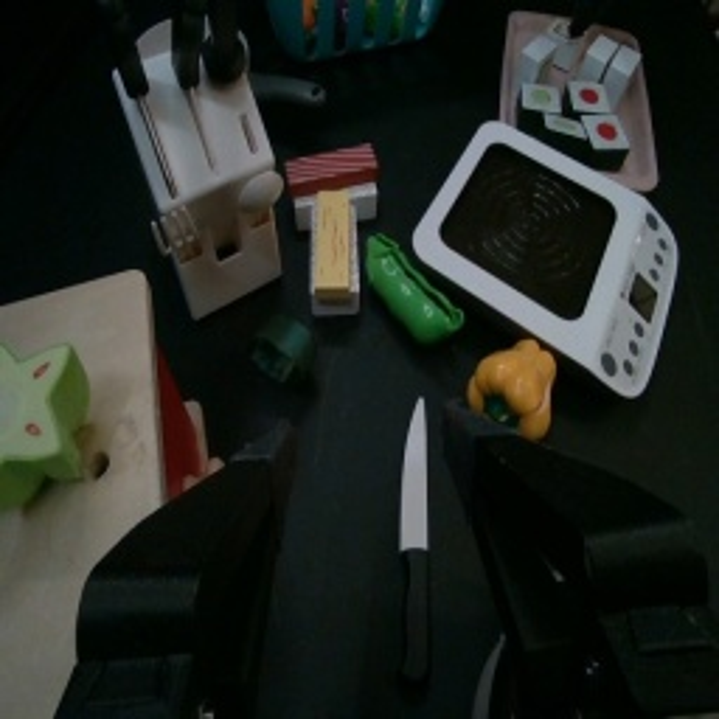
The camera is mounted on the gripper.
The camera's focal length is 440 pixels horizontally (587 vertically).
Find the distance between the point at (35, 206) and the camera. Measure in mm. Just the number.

388

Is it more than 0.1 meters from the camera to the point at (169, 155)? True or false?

true

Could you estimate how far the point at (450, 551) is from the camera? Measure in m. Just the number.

0.278

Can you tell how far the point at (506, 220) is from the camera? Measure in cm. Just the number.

34.8

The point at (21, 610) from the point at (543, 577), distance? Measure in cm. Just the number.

17.9

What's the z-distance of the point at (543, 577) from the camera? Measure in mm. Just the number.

88

